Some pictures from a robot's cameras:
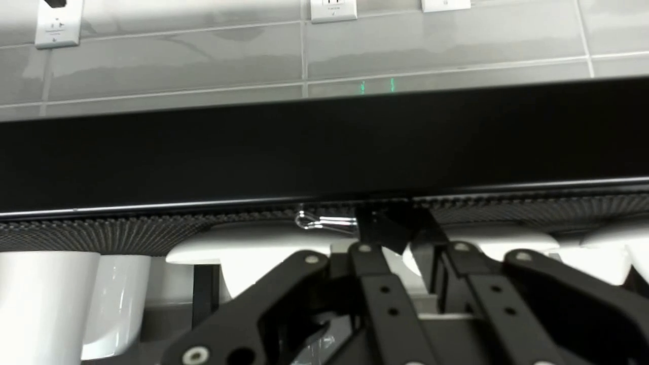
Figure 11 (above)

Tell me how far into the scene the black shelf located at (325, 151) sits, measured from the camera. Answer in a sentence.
From the lens, the black shelf located at (325, 151) is about 15.9 centimetres away.
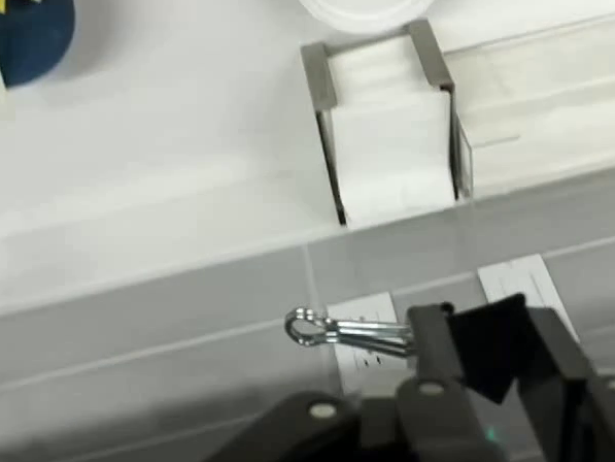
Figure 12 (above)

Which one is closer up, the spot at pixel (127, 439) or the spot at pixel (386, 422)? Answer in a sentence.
Comparing the spot at pixel (127, 439) with the spot at pixel (386, 422), the nearer to the camera is the spot at pixel (386, 422).
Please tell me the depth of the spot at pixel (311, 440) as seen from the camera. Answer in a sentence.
The scene depth at the spot at pixel (311, 440) is 11.2 centimetres.
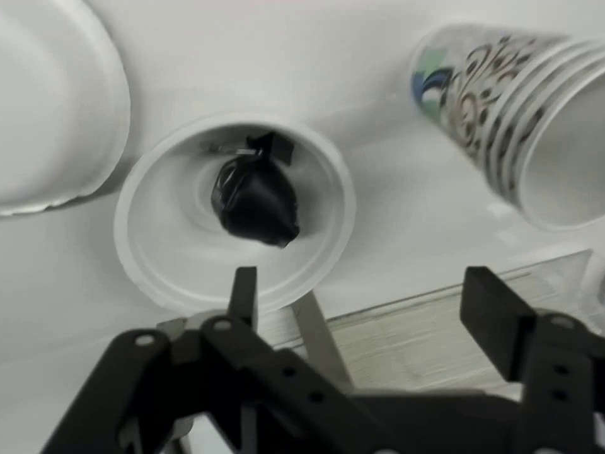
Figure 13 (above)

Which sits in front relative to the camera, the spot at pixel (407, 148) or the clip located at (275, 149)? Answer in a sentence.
Of the spot at pixel (407, 148) and the clip located at (275, 149), the shallower in depth is the clip located at (275, 149).
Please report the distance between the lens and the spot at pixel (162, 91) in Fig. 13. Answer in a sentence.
The distance between the lens and the spot at pixel (162, 91) in Fig. 13 is 28.0 centimetres.
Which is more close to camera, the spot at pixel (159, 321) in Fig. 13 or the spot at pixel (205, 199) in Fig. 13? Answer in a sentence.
Comparing the spot at pixel (159, 321) in Fig. 13 with the spot at pixel (205, 199) in Fig. 13, the nearer to the camera is the spot at pixel (205, 199) in Fig. 13.
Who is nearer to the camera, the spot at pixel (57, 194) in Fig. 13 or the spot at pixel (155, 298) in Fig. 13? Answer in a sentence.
For the spot at pixel (57, 194) in Fig. 13 versus the spot at pixel (155, 298) in Fig. 13, closer to the camera is the spot at pixel (57, 194) in Fig. 13.
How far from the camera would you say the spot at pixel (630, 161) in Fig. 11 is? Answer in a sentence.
Looking through the camera, the spot at pixel (630, 161) in Fig. 11 is about 15.2 centimetres away.
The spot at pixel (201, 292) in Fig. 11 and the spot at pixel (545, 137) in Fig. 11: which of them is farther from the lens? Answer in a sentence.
Given the spot at pixel (201, 292) in Fig. 11 and the spot at pixel (545, 137) in Fig. 11, the farther one from the lens is the spot at pixel (201, 292) in Fig. 11.
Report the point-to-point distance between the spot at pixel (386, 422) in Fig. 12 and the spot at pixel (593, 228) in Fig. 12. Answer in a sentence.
The spot at pixel (386, 422) in Fig. 12 and the spot at pixel (593, 228) in Fig. 12 are 79.8 centimetres apart.
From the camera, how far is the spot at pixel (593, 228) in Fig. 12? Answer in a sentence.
The spot at pixel (593, 228) in Fig. 12 has a depth from the camera of 85.6 centimetres.
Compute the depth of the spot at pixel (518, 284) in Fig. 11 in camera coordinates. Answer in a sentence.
The spot at pixel (518, 284) in Fig. 11 lies at roughly 11.6 centimetres from the camera.
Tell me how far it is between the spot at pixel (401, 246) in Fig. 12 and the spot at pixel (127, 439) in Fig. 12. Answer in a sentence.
The spot at pixel (401, 246) in Fig. 12 and the spot at pixel (127, 439) in Fig. 12 sit about 37.3 centimetres from each other.
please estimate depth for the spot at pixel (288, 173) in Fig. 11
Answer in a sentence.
The spot at pixel (288, 173) in Fig. 11 sits 15.8 centimetres from the camera.
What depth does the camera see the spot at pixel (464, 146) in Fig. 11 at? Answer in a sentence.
The spot at pixel (464, 146) in Fig. 11 appears at a camera distance of 15.6 centimetres.
